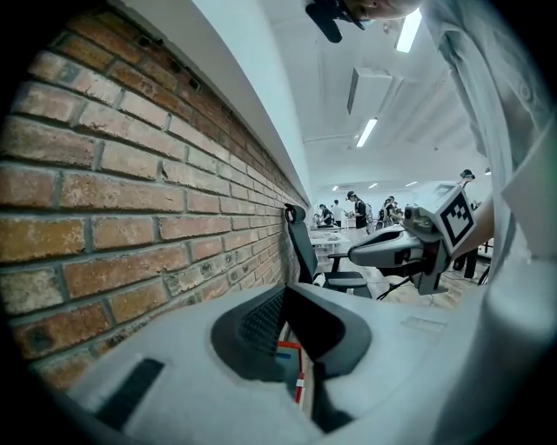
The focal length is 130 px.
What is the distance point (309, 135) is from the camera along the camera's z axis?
9.164ft

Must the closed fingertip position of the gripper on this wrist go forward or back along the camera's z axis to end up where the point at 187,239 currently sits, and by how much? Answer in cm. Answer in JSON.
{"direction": "forward", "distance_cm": 15.3}

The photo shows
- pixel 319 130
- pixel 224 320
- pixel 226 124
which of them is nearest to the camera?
pixel 224 320

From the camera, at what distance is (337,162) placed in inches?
147.03

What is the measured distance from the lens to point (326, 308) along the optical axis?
68 mm

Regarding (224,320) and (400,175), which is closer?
(224,320)

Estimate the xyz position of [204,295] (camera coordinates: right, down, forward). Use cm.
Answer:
(-19.6, 19.5, 28.0)

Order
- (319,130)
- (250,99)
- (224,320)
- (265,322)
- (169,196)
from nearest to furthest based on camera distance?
(224,320) < (265,322) < (169,196) < (250,99) < (319,130)

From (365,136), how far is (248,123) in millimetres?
3377

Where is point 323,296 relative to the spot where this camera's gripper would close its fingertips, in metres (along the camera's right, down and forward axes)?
(0.022, 0.001, -0.027)

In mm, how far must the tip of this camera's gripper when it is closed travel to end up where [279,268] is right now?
848

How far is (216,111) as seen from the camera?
0.348 m

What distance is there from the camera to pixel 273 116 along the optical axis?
0.488m

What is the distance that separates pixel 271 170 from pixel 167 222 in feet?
2.631

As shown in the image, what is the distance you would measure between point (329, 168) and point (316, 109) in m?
2.050

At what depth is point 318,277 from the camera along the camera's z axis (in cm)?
107.0

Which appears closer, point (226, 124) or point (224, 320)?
point (224, 320)

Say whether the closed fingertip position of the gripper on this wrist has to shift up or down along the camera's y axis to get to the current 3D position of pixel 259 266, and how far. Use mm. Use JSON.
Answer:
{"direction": "down", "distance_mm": 173}

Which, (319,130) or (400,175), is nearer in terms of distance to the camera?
(319,130)

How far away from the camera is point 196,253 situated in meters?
0.282

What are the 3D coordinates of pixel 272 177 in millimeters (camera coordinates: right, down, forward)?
(-59, -303, 916)

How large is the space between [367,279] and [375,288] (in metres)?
0.297

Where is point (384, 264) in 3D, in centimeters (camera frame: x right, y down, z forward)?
(14.1, 6.2, 14.8)

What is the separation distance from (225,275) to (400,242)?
434 millimetres

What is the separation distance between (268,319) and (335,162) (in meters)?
4.461

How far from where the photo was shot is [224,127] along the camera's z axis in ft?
1.317

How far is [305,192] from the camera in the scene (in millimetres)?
2130
